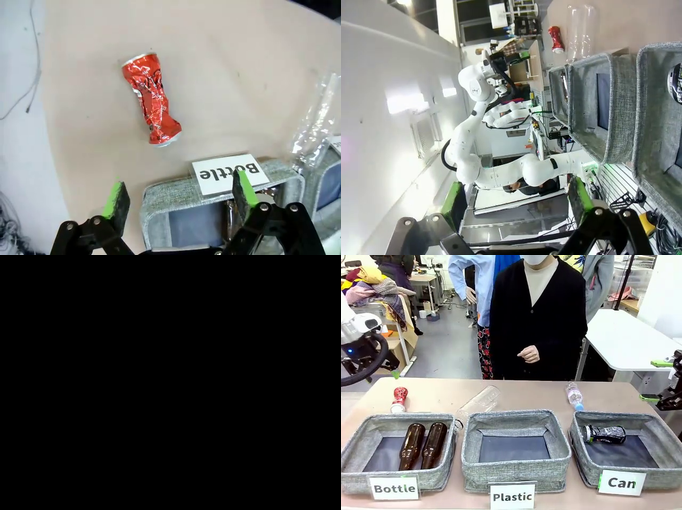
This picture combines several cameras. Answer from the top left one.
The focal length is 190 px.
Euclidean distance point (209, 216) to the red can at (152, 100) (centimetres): 25
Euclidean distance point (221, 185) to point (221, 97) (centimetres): 14
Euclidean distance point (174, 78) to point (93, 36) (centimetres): 14
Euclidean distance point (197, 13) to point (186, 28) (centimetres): 3
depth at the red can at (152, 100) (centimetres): 24
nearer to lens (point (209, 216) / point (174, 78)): point (174, 78)
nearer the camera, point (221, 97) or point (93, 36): point (93, 36)
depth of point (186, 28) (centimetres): 27
